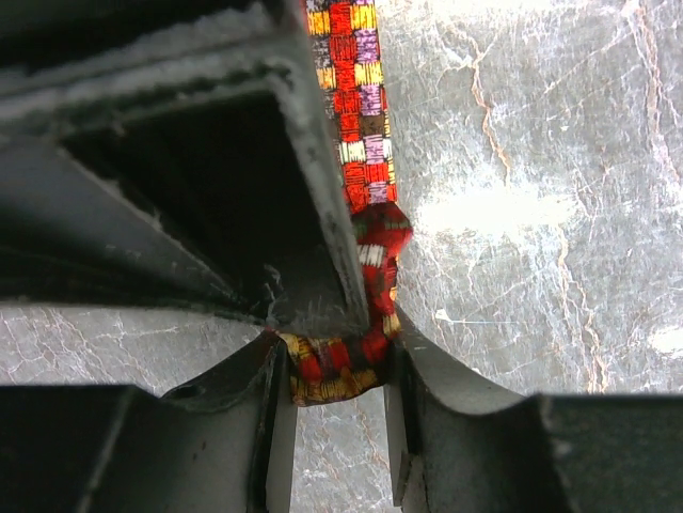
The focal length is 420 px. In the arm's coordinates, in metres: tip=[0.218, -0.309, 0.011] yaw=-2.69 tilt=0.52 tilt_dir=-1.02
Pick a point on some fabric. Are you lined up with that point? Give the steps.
Fabric: at (333, 369)
Where the gripper would land: (342, 310)
Offset right in the picture ≈ 0.000 m
Offset up in the picture ≈ 0.001 m
Picture right, in the arm's axes = (cos(yaw), sin(yaw)) = (cos(-2.69), sin(-2.69)) = (-0.900, -0.436)
Picture up, in the arm's axes = (-sin(yaw), cos(yaw)) = (0.436, -0.900)
Move = offset right * picture right + offset up * picture up = 0.000 * (-0.900, -0.436) + 0.001 * (0.436, -0.900) = (0.000, -0.001) m
Target = tip + move = (0.218, -0.309) + (0.000, -0.001) = (0.218, -0.310) m
Length of the move = sqrt(0.000^2 + (-0.001)^2) = 0.001 m
Lined up (within 0.02 m)? 0.001 < 0.02, so yes
